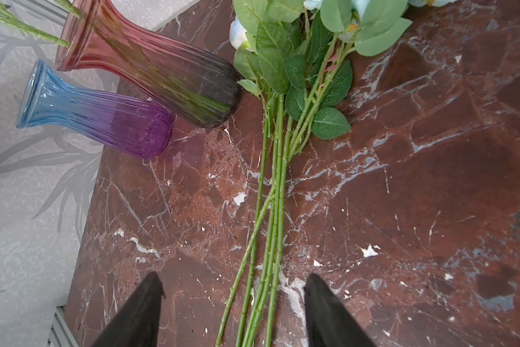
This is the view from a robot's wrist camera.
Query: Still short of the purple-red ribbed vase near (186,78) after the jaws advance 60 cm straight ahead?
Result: no
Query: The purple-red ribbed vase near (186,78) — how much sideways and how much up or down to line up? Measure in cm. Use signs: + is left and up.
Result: 5.0, 0.5
